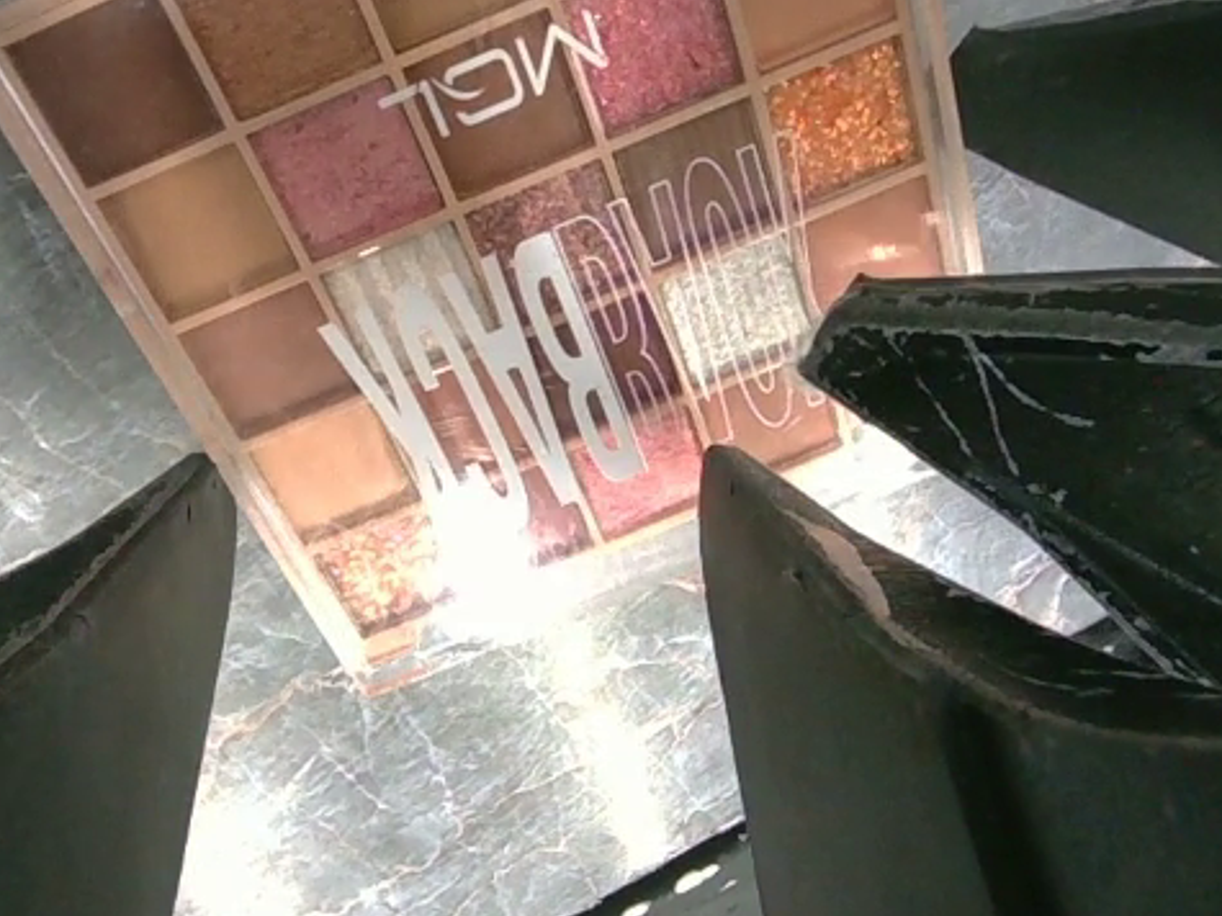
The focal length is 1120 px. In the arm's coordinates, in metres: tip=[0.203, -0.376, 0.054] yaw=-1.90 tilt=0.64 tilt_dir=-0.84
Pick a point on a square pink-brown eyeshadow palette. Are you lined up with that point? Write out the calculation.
Square pink-brown eyeshadow palette: pixel (482, 127)
Spot straight below the gripper: (466, 476)
Offset right in the image ≈ 0.001 m
Offset up in the image ≈ 0.048 m
Image right, in the arm's axes = (cos(yaw), sin(yaw)) = (cos(-1.90), sin(-1.90)) = (-0.323, -0.946)
Image up, in the arm's axes = (-sin(yaw), cos(yaw)) = (0.946, -0.323)
Move = offset right * image right + offset up * image up = 0.001 * (-0.323, -0.946) + 0.048 * (0.946, -0.323) = (0.045, -0.016) m
Goal = tip + move = (0.203, -0.376) + (0.045, -0.016) = (0.248, -0.392) m
Length of the move = sqrt(0.045^2 + (-0.016)^2) = 0.048 m
Lined up (within 0.02 m)? 0.048 >= 0.02, so no
